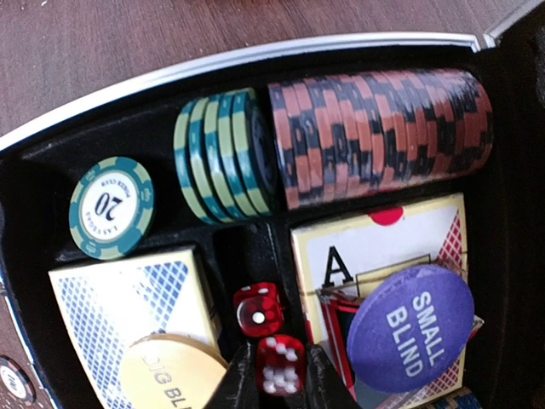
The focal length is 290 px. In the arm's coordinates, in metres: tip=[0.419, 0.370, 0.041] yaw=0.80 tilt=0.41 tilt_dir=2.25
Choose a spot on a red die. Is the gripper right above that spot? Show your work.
Red die: pixel (281, 362)
Going straight down, the gripper lands at: (281, 357)
Error right in the image: about 0.000 m
Error up in the image: about 0.000 m
Image right, in the arm's axes = (cos(yaw), sin(yaw)) = (cos(0.80), sin(0.80)) = (0.697, 0.717)
Image up, in the arm's axes = (-sin(yaw), cos(yaw)) = (-0.717, 0.697)
Move = error right * image right + error up * image up = 0.000 * (0.697, 0.717) + 0.000 * (-0.717, 0.697) = (0.000, 0.000) m
New position = tip + move = (0.419, 0.370) + (0.000, 0.000) = (0.419, 0.370) m
Length of the move = sqrt(0.000^2 + 0.000^2) = 0.000 m
Lined up (within 0.02 m)? 0.000 < 0.02, so yes
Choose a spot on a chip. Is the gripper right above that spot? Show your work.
Chip: pixel (111, 213)
Going straight down, the gripper lands at: (281, 357)
Error right in the image: about -0.061 m
Error up in the image: about 0.051 m
Image right, in the arm's axes = (cos(yaw), sin(yaw)) = (cos(0.80), sin(0.80)) = (0.697, 0.717)
Image up, in the arm's axes = (-sin(yaw), cos(yaw)) = (-0.717, 0.697)
Move = error right * image right + error up * image up = -0.061 * (0.697, 0.717) + 0.051 * (-0.717, 0.697) = (-0.079, -0.008) m
New position = tip + move = (0.419, 0.370) + (-0.079, -0.008) = (0.340, 0.362) m
Length of the move = sqrt((-0.079)^2 + (-0.008)^2) = 0.079 m
Lined up (within 0.02 m)? 0.079 >= 0.02, so no
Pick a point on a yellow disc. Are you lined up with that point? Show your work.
Yellow disc: pixel (169, 371)
Going straight down, the gripper lands at: (281, 357)
Error right in the image: about -0.040 m
Error up in the image: about -0.004 m
Image right, in the arm's axes = (cos(yaw), sin(yaw)) = (cos(0.80), sin(0.80)) = (0.697, 0.717)
Image up, in the arm's axes = (-sin(yaw), cos(yaw)) = (-0.717, 0.697)
Move = error right * image right + error up * image up = -0.040 * (0.697, 0.717) + (-0.004) * (-0.717, 0.697) = (-0.025, -0.031) m
New position = tip + move = (0.419, 0.370) + (-0.025, -0.031) = (0.394, 0.339) m
Length of the move = sqrt((-0.025)^2 + (-0.031)^2) = 0.040 m
Lined up (within 0.02 m)? 0.040 >= 0.02, so no
